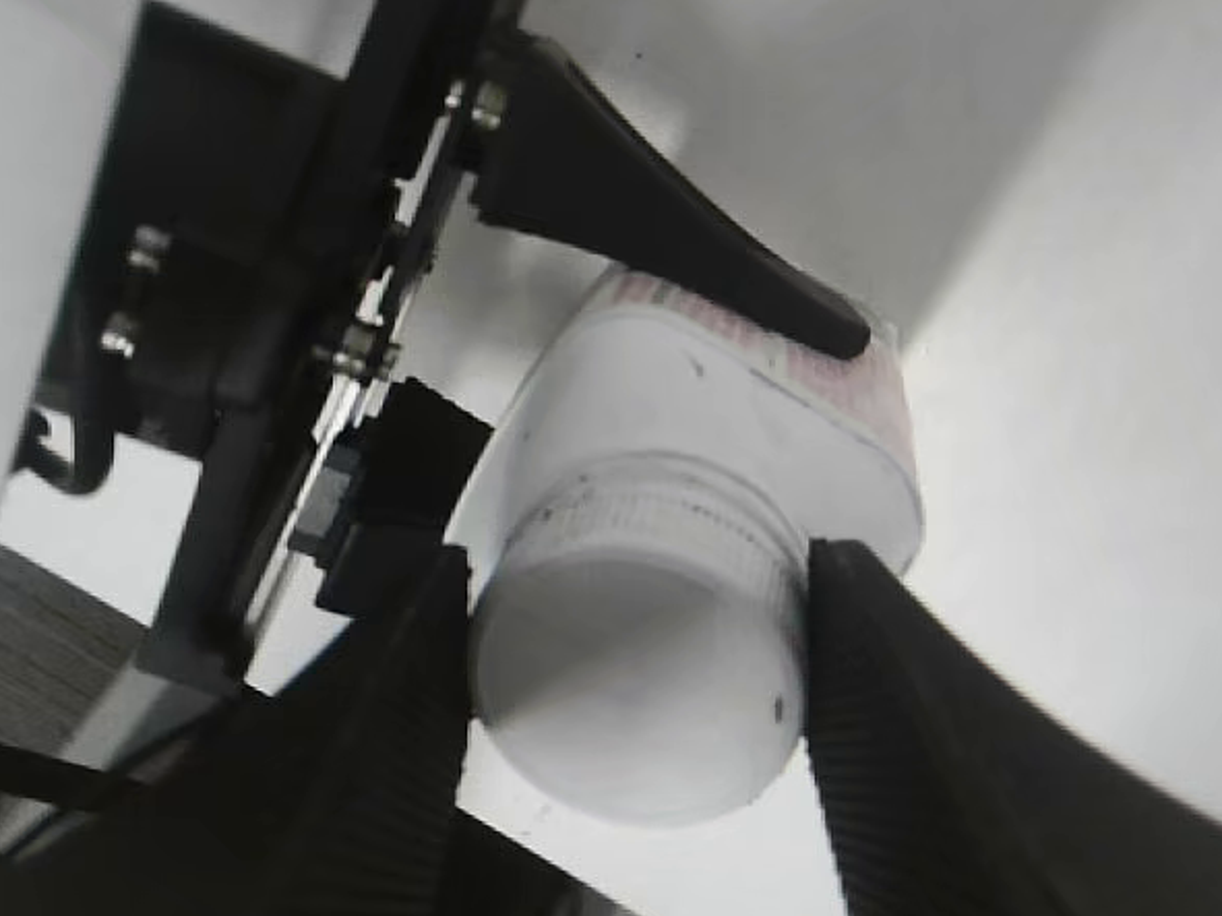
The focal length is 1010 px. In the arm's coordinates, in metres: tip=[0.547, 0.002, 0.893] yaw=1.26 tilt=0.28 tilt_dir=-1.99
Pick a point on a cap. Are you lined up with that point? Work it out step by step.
Cap: pixel (635, 673)
Where the gripper would land: (642, 617)
Offset right in the image ≈ 0.003 m
Offset up in the image ≈ 0.003 m
Image right, in the arm's axes = (cos(yaw), sin(yaw)) = (cos(1.26), sin(1.26)) = (0.306, 0.952)
Image up, in the arm's axes = (-sin(yaw), cos(yaw)) = (-0.952, 0.306)
Move = offset right × image right + offset up × image up = 0.003 × (0.306, 0.952) + 0.003 × (-0.952, 0.306) = (-0.002, 0.004) m
Target = tip + move = (0.547, 0.002) + (-0.002, 0.004) = (0.545, 0.006) m
Distance to move = √((-0.002)² + 0.004²) = 0.004 m
Lined up (within 0.02 m)? 0.004 < 0.02, so yes
